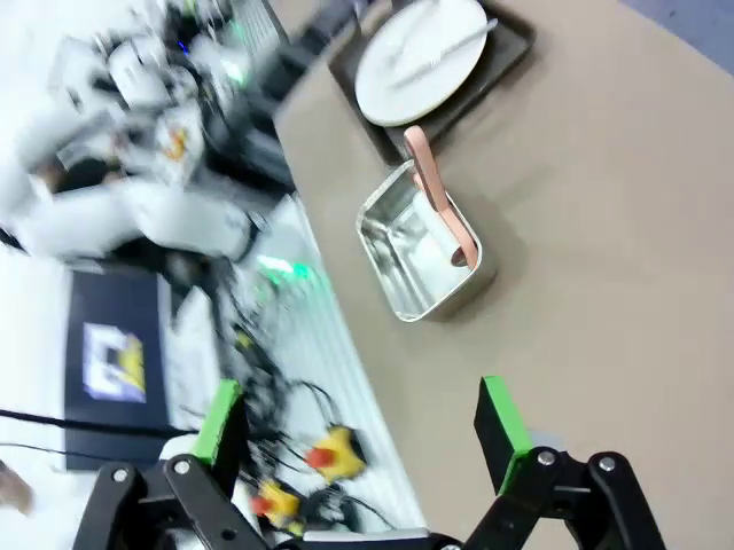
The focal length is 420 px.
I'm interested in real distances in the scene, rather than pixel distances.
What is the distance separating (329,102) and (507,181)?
460 millimetres

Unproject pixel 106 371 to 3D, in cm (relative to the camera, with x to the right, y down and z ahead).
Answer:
(-69.4, 23.6, 93.1)

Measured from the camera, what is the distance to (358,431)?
73.4 cm

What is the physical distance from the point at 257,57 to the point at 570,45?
1592 millimetres

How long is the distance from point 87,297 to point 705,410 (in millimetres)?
1326

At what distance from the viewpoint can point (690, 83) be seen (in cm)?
31.0

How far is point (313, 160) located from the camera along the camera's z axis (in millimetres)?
758

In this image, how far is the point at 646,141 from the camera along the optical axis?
347 mm

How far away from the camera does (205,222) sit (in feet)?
2.615

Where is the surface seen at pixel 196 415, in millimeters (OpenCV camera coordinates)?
(-500, 386, 1099)

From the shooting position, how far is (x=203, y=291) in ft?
4.084

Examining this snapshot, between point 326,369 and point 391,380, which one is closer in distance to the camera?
point 391,380

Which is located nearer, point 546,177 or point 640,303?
point 640,303

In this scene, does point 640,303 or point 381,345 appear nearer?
point 640,303

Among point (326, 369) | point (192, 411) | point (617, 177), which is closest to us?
point (617, 177)

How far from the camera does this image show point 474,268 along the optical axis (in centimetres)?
40.7

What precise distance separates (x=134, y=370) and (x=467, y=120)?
1.012 m

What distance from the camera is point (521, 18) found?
1.491 ft

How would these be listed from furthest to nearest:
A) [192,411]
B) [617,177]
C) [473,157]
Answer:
[192,411] → [473,157] → [617,177]

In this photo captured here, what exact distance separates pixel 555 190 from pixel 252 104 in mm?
1586

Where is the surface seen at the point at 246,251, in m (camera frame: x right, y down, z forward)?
(-0.267, -0.069, 0.881)

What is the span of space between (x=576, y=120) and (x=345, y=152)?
400mm

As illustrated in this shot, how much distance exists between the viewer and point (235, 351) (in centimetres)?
104.3
